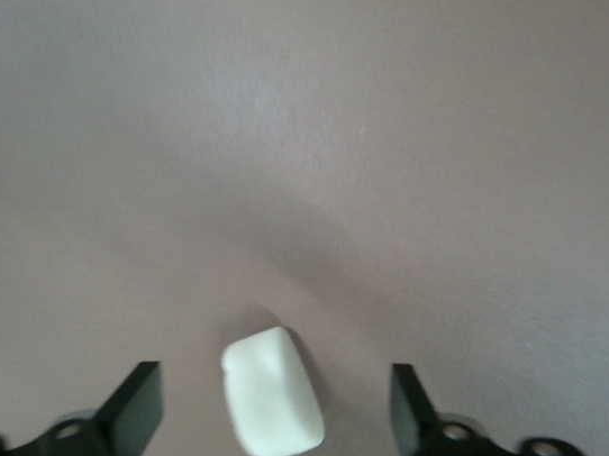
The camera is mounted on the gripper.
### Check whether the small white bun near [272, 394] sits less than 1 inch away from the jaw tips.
no

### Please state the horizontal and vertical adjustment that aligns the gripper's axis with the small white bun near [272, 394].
0.4 cm left / 2.1 cm down

